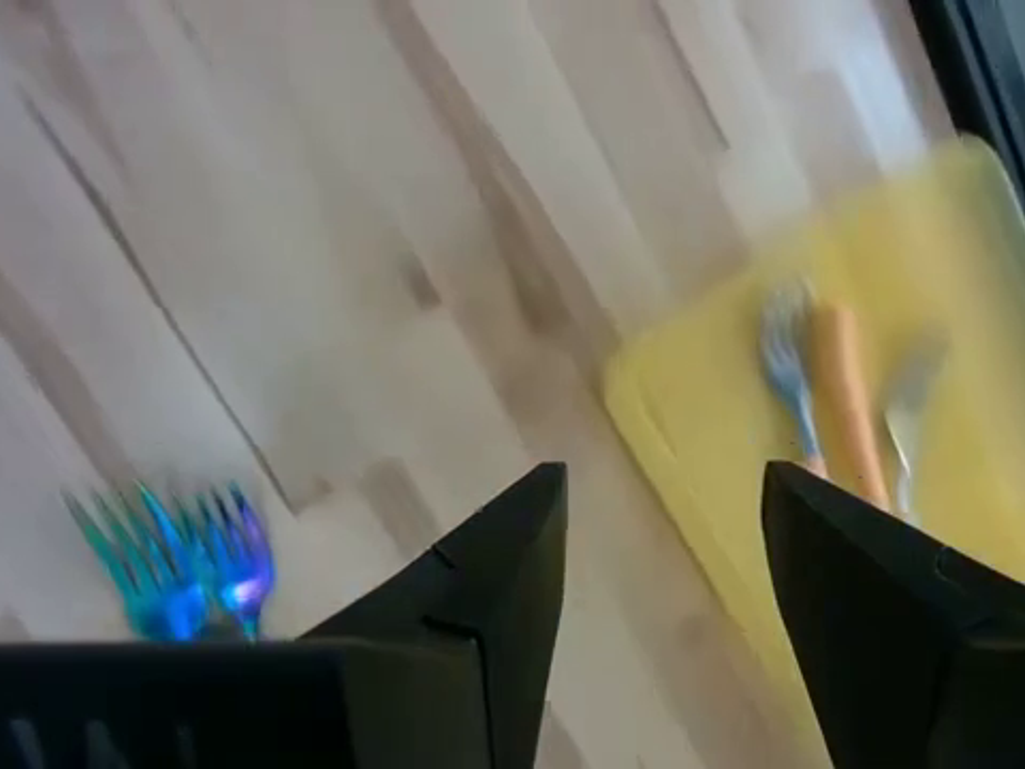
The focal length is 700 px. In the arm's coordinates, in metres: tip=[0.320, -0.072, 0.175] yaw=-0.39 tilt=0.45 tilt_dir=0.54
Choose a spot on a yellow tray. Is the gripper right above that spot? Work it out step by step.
Yellow tray: pixel (940, 430)
Spot straight below the gripper: (518, 424)
Offset right in the picture ≈ 0.221 m
Offset up in the picture ≈ -0.007 m
Picture right, in the arm's axes = (cos(yaw), sin(yaw)) = (cos(-0.39), sin(-0.39)) = (0.925, -0.380)
Picture up, in the arm's axes = (-sin(yaw), cos(yaw)) = (0.380, 0.925)
Move = offset right × picture right + offset up × picture up = 0.221 × (0.925, -0.380) + (-0.007) × (0.380, 0.925) = (0.202, -0.090) m
Goal = tip + move = (0.320, -0.072) + (0.202, -0.090) = (0.522, -0.162) m
Distance to move = √(0.202² + (-0.090)²) = 0.221 m
Lined up (within 0.02 m)? 0.221 ≥ 0.02, so no
